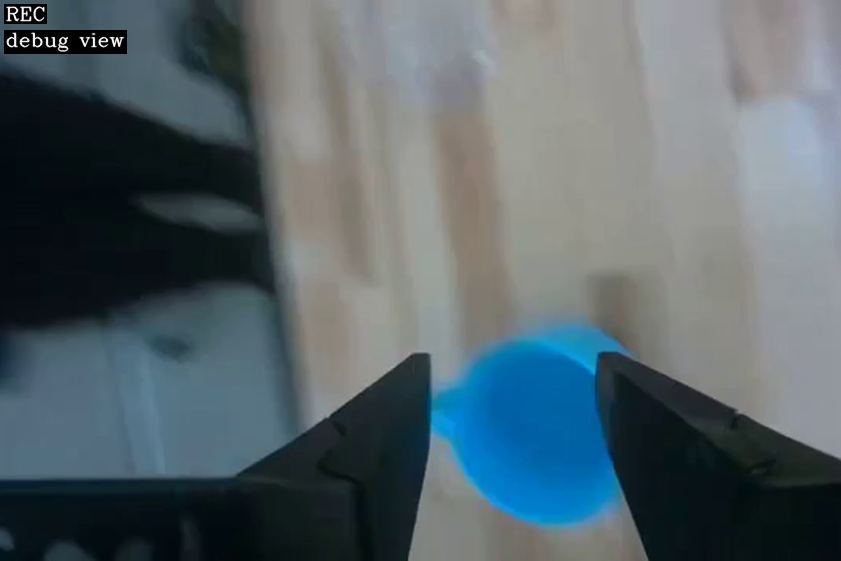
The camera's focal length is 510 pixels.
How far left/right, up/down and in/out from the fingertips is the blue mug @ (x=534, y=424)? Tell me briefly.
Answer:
Estimate: 2.2 centimeters right, 9.4 centimeters down and 10.8 centimeters forward.
